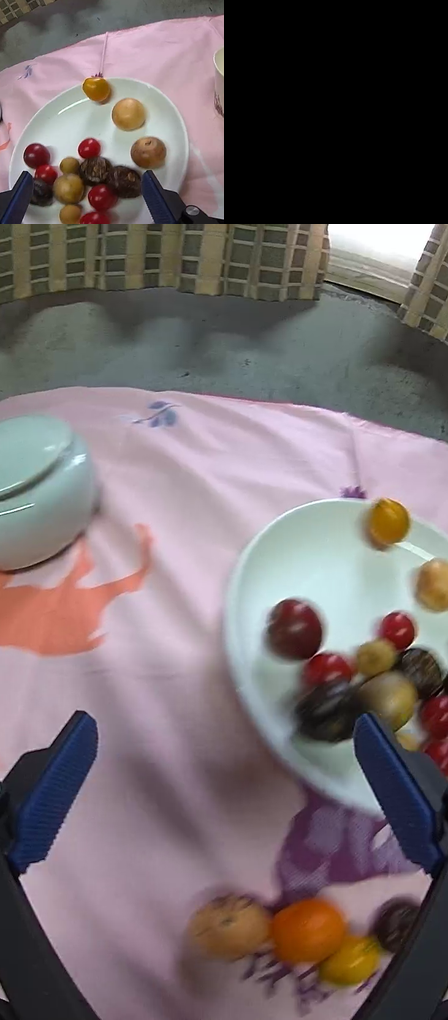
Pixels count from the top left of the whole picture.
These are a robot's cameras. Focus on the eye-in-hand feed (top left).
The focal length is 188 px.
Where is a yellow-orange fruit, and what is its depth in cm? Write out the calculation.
Position in the image: (96, 89)
Edge pixels: (87, 78), (106, 98)
Size in pixels = √((106 - 87)² + (98 - 78)²) = 28 px
Real size ≈ 4.4 cm
Distance from the camera = focal length · real size / size in pixels = 188 · 4.4 / 28 = 29.5 cm
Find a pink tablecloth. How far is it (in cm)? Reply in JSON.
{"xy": [207, 55], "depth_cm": 26.4}
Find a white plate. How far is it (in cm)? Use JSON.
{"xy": [60, 116], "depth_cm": 31.9}
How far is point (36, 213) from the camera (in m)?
0.229
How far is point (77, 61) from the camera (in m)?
0.397
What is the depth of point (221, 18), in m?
0.291
